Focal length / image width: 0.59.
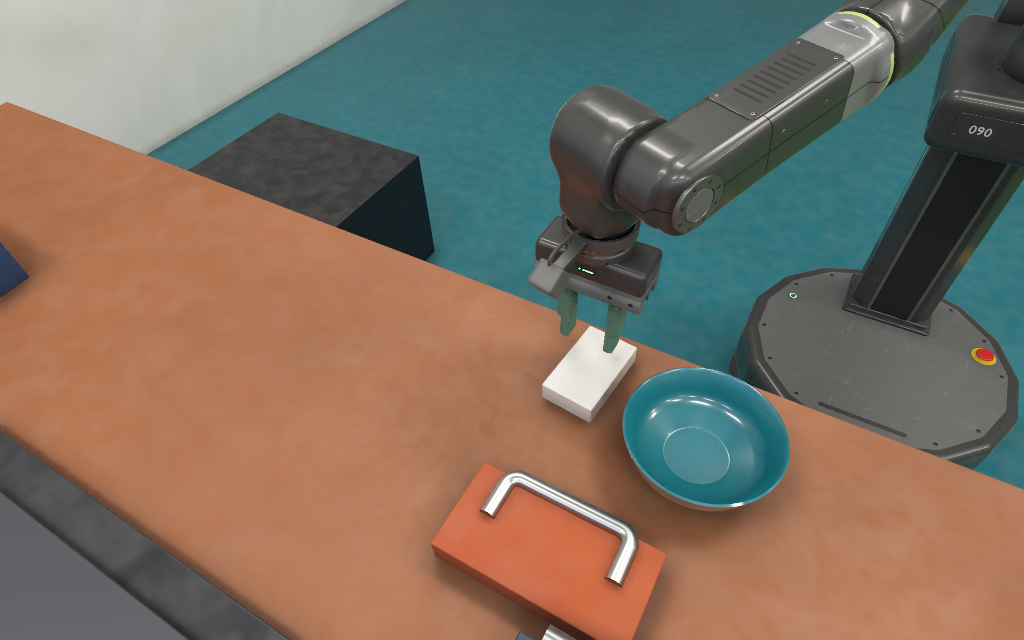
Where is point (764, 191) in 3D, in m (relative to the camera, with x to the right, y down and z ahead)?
(0.891, -0.453, 2.170)

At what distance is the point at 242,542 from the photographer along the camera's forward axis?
22.20 inches

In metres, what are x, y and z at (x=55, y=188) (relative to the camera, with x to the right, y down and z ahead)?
(-0.714, -0.206, 0.962)

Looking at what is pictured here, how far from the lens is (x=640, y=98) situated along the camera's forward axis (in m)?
2.64

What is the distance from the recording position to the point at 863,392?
1284 millimetres

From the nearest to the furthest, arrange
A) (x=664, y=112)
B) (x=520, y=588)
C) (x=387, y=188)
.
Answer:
(x=520, y=588) < (x=387, y=188) < (x=664, y=112)

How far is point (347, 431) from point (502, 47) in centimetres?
280.2

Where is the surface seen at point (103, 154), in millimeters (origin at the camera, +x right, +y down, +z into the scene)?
(-680, -276, 1024)

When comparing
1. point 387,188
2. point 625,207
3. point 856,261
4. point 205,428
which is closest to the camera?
point 625,207

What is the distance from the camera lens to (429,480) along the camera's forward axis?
599mm

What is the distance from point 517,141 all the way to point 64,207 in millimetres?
1757

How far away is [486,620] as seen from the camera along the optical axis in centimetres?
51.1

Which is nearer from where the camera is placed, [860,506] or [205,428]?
[860,506]

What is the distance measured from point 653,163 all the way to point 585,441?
0.997ft

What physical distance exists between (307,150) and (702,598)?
1649 mm

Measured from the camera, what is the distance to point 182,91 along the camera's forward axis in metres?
2.52

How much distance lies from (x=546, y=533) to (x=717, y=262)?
1575 millimetres

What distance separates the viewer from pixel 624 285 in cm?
55.2

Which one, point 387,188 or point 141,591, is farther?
point 387,188

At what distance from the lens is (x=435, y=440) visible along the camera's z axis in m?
0.63

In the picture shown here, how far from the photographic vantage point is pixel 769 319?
1430 millimetres

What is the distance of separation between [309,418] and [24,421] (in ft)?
1.02

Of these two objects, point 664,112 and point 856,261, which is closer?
point 856,261
